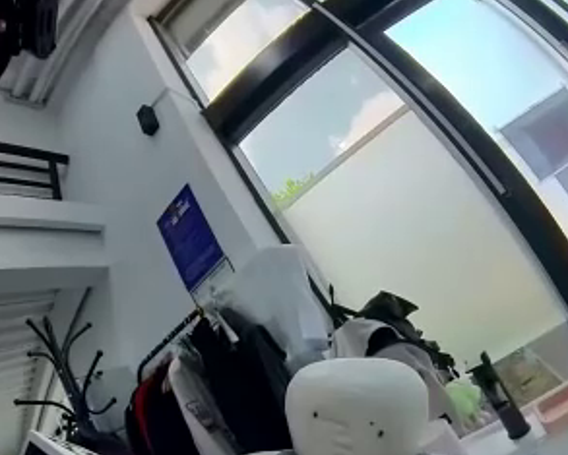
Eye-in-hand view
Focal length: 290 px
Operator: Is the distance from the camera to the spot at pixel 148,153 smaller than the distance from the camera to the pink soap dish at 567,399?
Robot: Nope.
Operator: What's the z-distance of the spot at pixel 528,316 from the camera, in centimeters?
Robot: Approximately 91 cm.
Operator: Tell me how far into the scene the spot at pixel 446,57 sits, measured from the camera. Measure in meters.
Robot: Approximately 1.33 m.
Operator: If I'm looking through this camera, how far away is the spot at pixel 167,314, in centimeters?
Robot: Approximately 151 cm.
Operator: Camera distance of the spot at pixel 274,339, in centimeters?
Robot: Approximately 94 cm.
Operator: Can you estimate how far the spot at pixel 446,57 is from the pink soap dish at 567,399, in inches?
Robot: Approximately 63 in.
